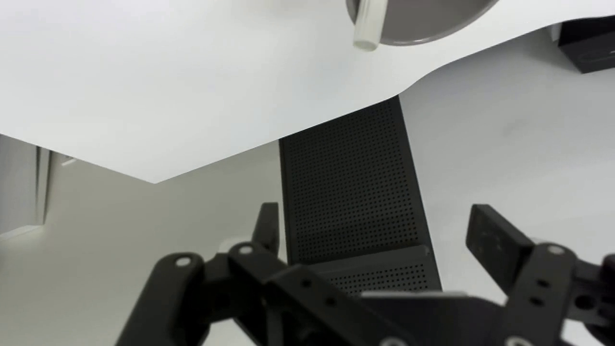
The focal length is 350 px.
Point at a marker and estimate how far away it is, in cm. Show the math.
Position in the image: (370, 24)
Endpoints: (355, 21), (383, 26)
Apparent size = sqrt((383 - 355)**2 + (26 - 21)**2) = 28 px
Actual size ~ 1.4 cm
Distance = focal length * actual size / apparent size = 350 * 1.4 / 28 = 17.5 cm
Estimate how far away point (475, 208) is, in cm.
15.5
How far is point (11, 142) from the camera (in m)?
1.457
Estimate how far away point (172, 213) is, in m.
1.060
